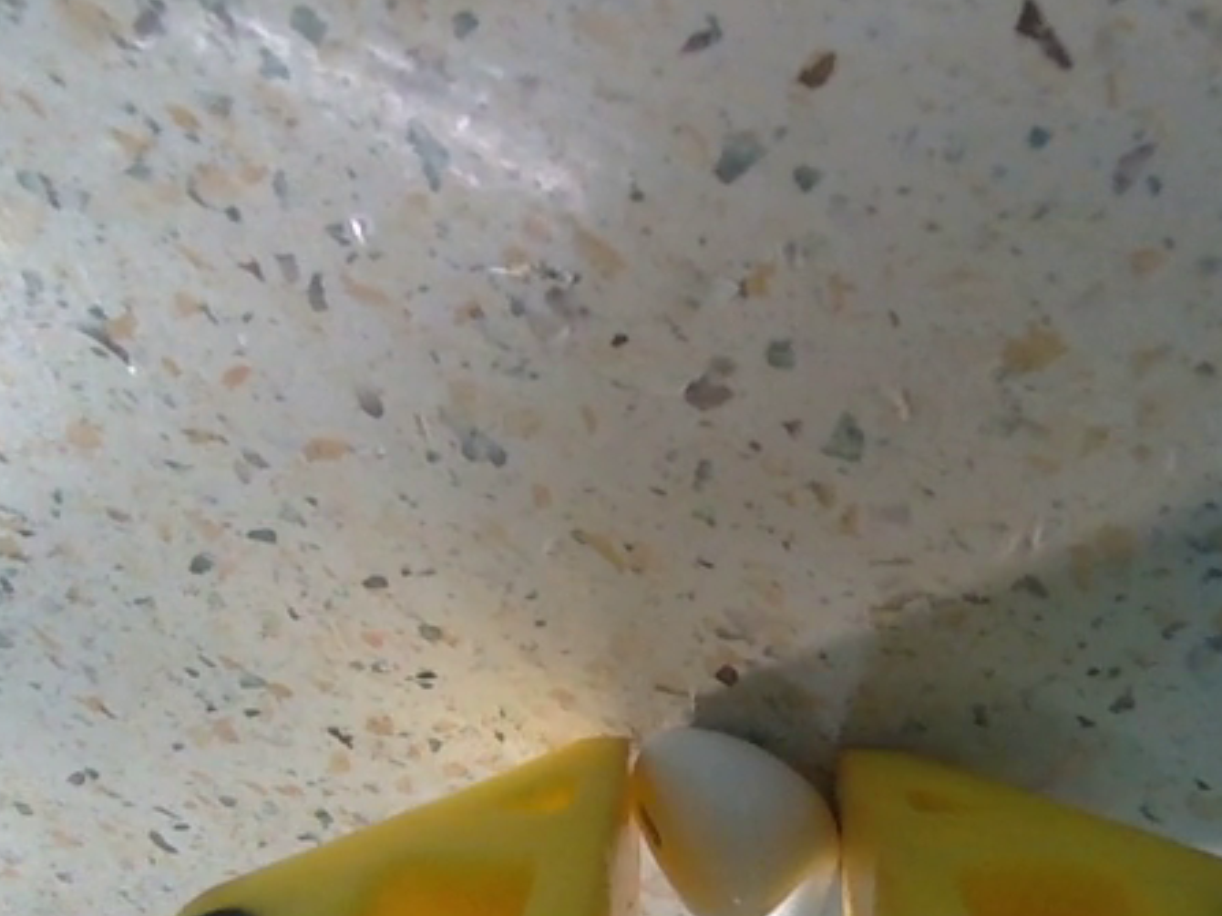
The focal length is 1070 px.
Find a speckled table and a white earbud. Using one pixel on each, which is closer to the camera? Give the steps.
Speckled table: at (668, 140), depth ~ 6.3 cm
White earbud: at (723, 816), depth ~ 8.6 cm
Comparison: 6.3 < 8.6
Answer: speckled table
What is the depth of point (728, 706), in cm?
8.9
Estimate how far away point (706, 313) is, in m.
0.069
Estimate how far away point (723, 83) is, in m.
0.061
